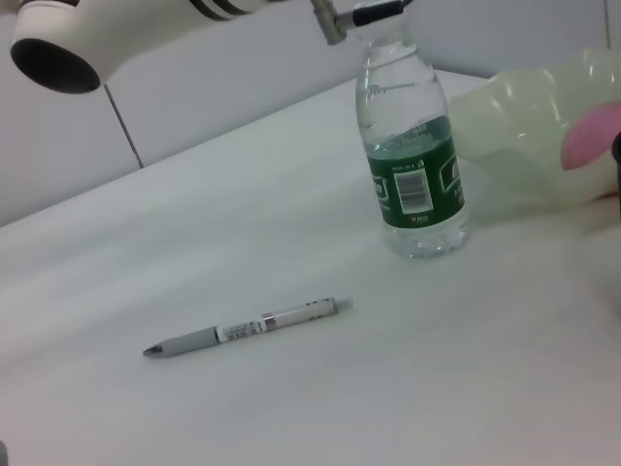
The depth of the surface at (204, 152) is 868 millimeters.
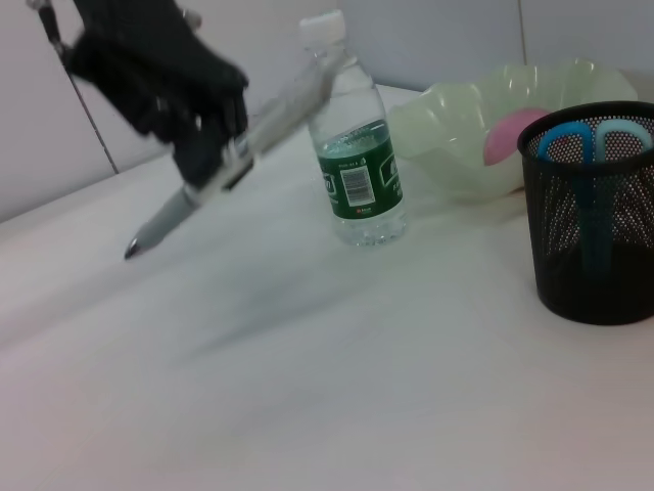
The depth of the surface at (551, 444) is 298 millimeters.
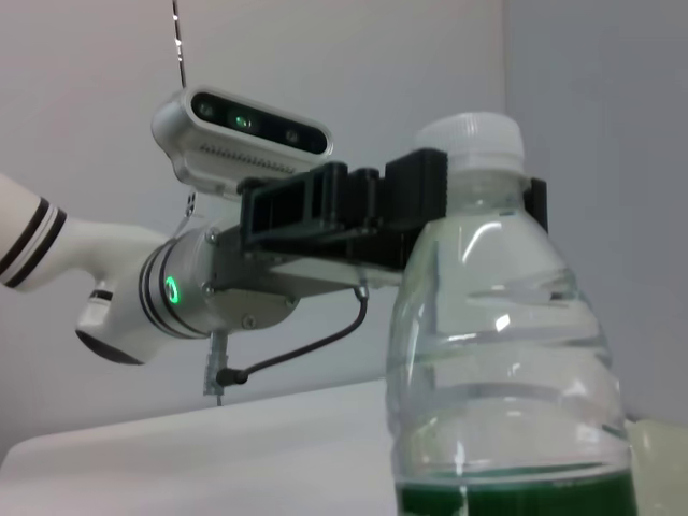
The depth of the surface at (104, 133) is 686 millimeters.
